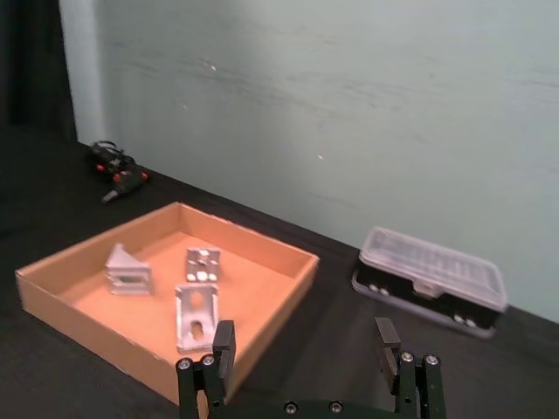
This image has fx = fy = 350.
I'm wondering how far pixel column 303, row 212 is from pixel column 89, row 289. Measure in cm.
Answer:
56.8 centimetres
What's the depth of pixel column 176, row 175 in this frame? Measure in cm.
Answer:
101.0 centimetres
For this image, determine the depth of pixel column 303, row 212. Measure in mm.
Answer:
841 millimetres
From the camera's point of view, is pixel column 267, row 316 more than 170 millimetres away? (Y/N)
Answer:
Y
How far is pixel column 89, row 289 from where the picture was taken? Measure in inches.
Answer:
13.2 inches
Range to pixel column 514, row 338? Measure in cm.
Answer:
38.2 centimetres
